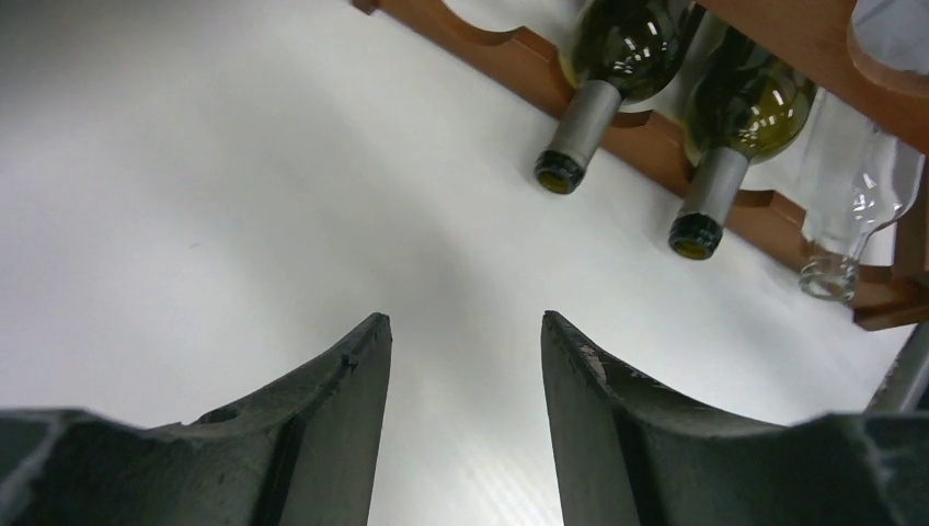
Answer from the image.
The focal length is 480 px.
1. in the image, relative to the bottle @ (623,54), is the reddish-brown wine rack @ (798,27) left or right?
right
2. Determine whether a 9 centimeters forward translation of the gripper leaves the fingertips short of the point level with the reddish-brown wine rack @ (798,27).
yes
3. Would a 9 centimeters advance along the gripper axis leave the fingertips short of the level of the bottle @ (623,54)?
yes
